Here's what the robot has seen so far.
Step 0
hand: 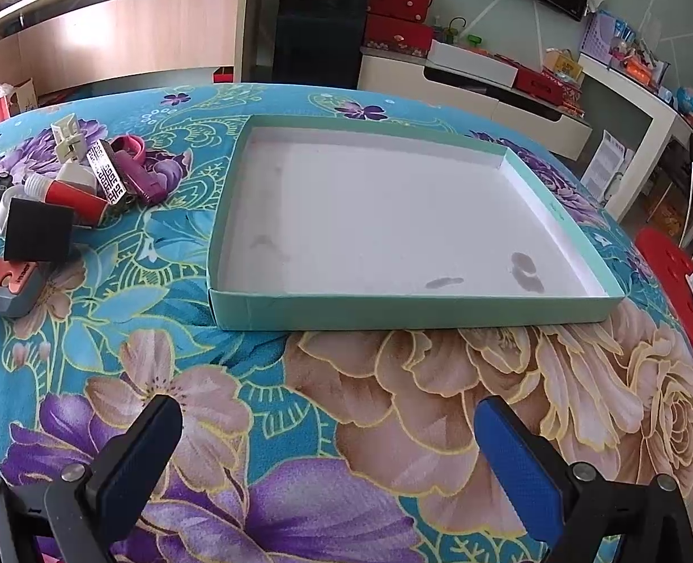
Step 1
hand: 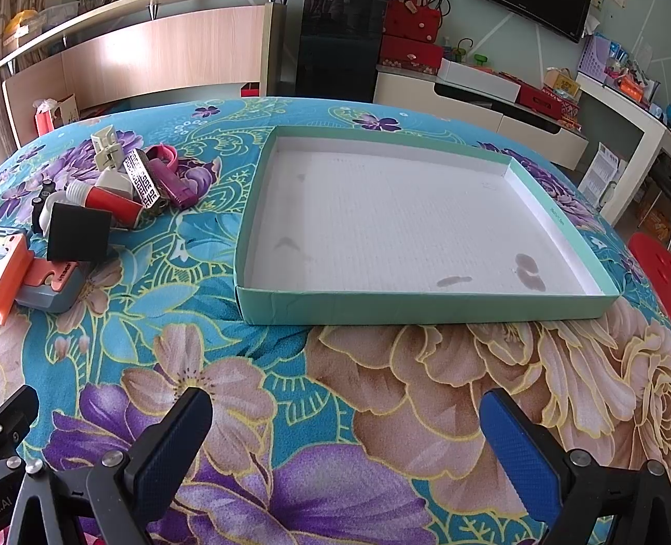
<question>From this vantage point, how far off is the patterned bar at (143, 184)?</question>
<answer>approximately 236mm</answer>
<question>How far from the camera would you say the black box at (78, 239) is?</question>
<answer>approximately 169mm</answer>
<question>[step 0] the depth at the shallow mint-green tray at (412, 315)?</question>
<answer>approximately 178mm</answer>
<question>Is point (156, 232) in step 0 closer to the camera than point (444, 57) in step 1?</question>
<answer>yes</answer>
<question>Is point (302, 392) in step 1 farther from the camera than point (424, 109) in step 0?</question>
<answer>no</answer>
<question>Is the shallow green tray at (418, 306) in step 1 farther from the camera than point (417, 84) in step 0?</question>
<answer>no</answer>
